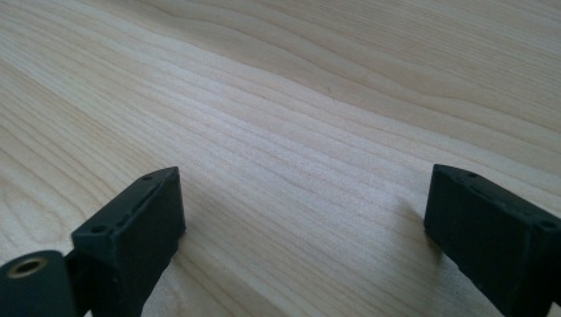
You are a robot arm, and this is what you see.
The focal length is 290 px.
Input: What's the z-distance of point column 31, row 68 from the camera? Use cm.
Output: about 14.0 cm
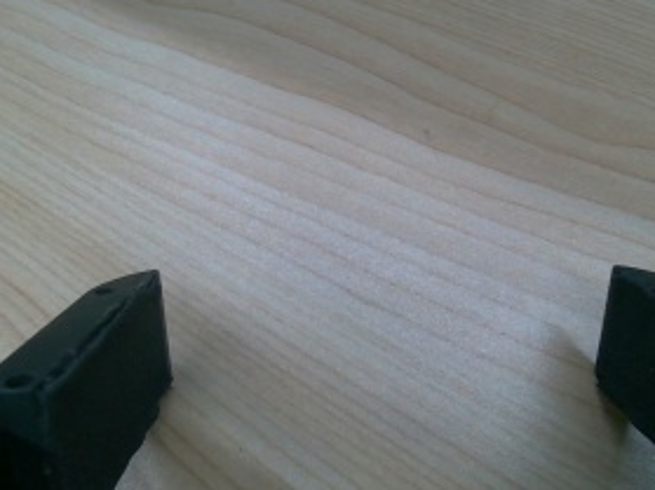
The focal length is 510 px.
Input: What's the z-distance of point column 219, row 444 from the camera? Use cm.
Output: about 9.8 cm
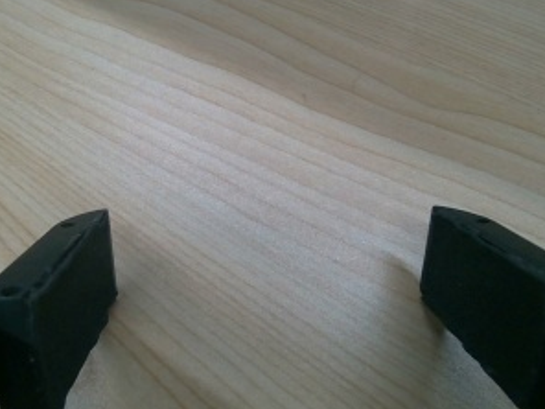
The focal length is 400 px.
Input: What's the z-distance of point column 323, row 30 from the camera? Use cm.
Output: about 15.7 cm
